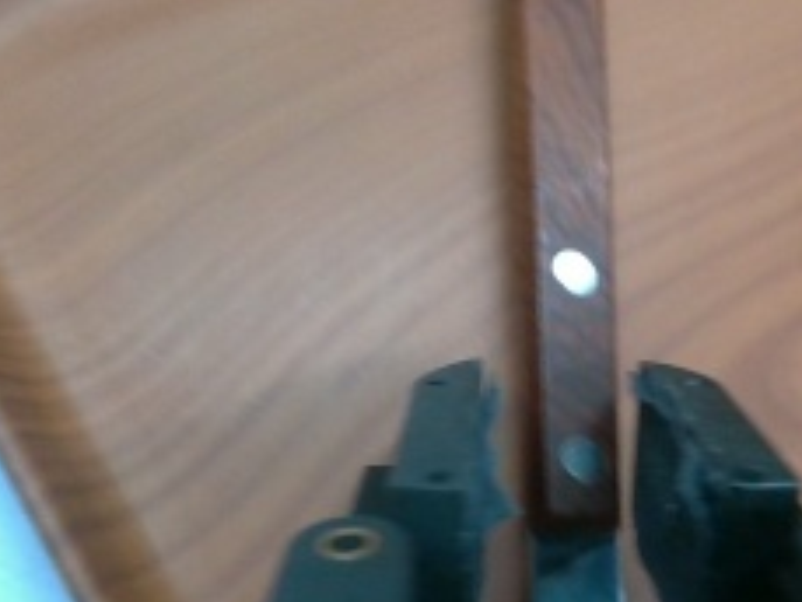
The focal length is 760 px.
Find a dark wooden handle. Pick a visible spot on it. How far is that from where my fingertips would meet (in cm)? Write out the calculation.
Where the fingertips would meet: at (550, 430), depth ≈ 11.2 cm
Dark wooden handle: at (572, 337), depth ≈ 9.8 cm
Forward = object depth - fingertip depth = 9.8 - 11.2 = -1.4 cm
Right of the fingertips ≈ 0.2 cm
Down from the fingertips ≈ -1.2 cm
Distance = √(forward² + right² + down²) = √((-1.4)² + 0.2² + (-1.2)²) = 1.9 cm
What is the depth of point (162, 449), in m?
0.105
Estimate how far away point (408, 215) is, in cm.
12.1
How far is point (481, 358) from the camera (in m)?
0.115
